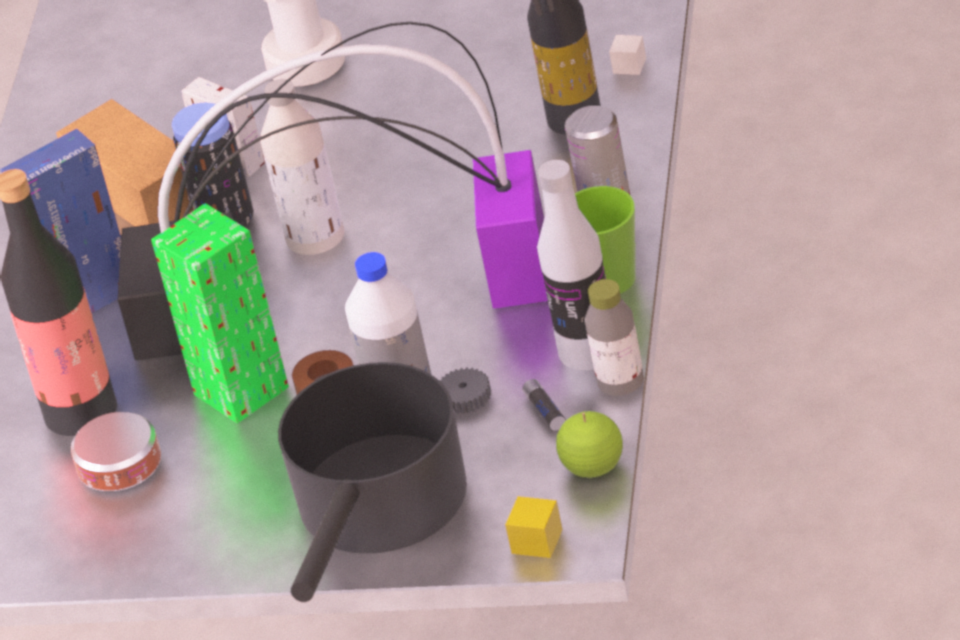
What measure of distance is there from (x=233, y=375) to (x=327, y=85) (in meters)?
0.542

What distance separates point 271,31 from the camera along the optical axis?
4511mm

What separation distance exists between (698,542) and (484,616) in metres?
0.267

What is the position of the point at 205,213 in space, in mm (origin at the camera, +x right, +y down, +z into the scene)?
(-268, -104, 4003)

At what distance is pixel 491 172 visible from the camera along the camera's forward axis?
13.437 feet

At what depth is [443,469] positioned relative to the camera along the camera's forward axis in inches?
152.68

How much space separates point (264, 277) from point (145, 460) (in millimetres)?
309

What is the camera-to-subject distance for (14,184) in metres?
3.928

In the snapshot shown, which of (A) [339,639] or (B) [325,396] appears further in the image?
(A) [339,639]

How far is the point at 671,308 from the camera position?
5.141m

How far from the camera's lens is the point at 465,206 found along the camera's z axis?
168.43 inches

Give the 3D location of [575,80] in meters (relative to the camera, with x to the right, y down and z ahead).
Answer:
(0.100, -0.251, 4.297)

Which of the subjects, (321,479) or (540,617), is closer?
(321,479)

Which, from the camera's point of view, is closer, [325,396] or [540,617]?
[325,396]

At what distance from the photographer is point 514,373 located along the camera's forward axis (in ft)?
13.334

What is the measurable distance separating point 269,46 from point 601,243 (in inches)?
23.19

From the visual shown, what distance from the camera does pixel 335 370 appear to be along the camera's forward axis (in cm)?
410.1
